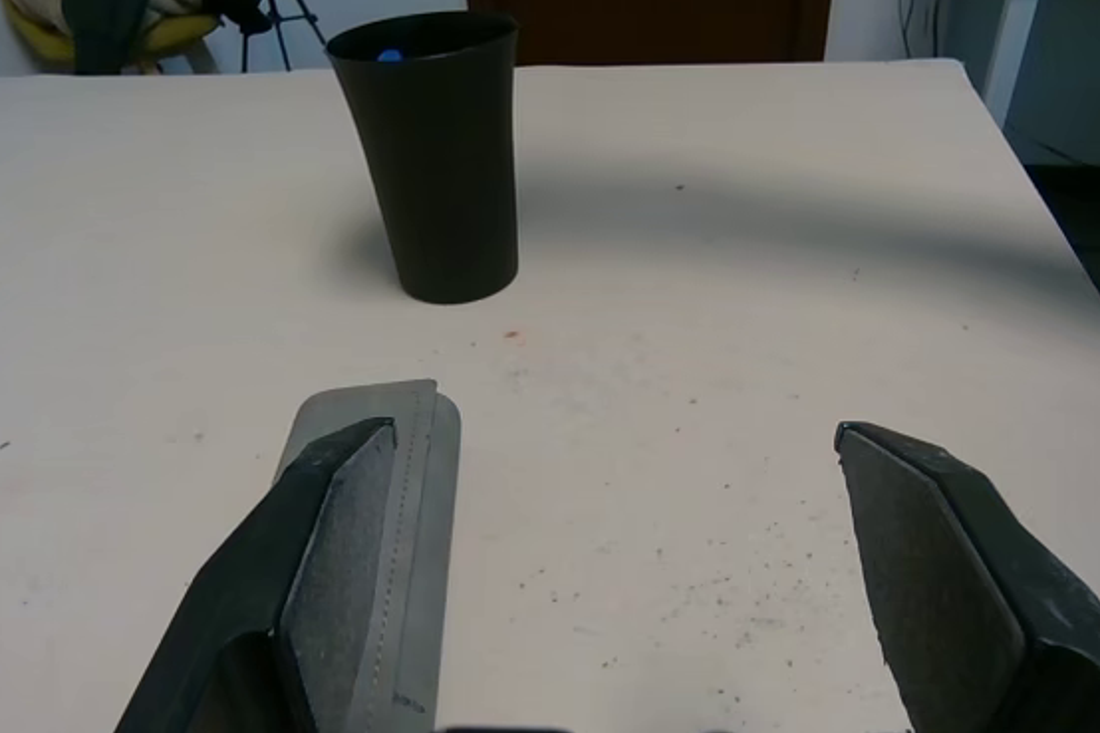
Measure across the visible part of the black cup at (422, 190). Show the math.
Physical size: about 13.2 cm
Edge pixels: (421, 15), (424, 301)
Size in pixels = sqrt((424 - 421)^2 + (301 - 15)^2) = 286 px
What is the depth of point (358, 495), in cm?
10.0
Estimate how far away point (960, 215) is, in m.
0.396
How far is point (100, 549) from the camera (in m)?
0.262
